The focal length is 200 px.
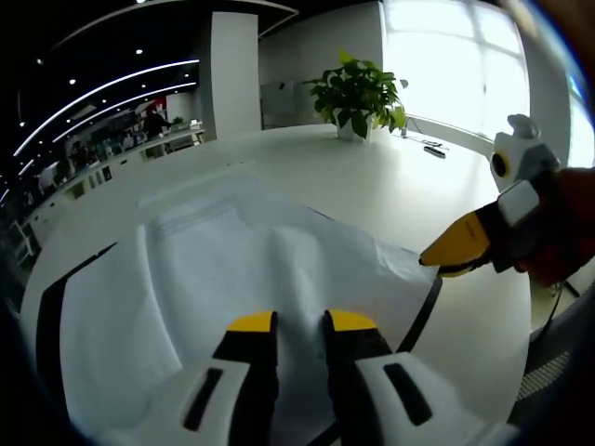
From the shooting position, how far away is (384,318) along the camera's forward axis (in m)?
0.11

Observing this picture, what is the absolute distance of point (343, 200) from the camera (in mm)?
273

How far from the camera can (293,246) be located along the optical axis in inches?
6.94

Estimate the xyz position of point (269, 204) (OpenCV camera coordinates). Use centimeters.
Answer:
(-4.0, -2.4, 25.4)

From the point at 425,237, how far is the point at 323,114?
0.67 m

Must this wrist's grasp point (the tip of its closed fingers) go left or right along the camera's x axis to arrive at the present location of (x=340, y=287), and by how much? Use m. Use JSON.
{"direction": "right", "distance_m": 0.027}

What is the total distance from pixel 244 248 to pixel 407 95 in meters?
2.39

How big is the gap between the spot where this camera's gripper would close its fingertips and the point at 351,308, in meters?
0.03

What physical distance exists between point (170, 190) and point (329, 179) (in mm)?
322

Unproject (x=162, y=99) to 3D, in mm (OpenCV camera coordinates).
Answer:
(-4110, -3684, 3882)

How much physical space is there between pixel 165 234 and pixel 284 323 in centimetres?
17.5

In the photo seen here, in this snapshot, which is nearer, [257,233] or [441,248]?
[441,248]

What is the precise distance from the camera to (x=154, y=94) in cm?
362.4

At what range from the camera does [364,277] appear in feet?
0.47

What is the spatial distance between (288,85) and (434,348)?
3357 millimetres

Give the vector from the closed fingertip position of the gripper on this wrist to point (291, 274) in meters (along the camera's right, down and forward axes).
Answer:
(-0.010, -0.019, 0.032)

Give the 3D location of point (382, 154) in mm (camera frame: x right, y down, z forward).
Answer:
(241, -200, 513)

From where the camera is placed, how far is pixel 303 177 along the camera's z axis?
35.2 centimetres

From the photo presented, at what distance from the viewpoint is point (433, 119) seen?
1523mm

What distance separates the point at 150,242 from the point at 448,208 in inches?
16.82

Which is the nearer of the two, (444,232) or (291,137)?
(444,232)

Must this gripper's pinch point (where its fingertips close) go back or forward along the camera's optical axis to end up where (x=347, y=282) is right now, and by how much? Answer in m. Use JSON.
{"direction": "forward", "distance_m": 0.025}

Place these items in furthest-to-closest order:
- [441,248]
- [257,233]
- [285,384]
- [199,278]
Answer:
[257,233] → [199,278] → [441,248] → [285,384]

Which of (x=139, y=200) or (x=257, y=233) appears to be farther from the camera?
(x=139, y=200)

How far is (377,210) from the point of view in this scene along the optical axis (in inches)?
9.75

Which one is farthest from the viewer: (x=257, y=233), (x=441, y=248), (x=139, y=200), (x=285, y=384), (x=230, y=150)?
(x=230, y=150)

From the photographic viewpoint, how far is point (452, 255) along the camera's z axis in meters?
0.09
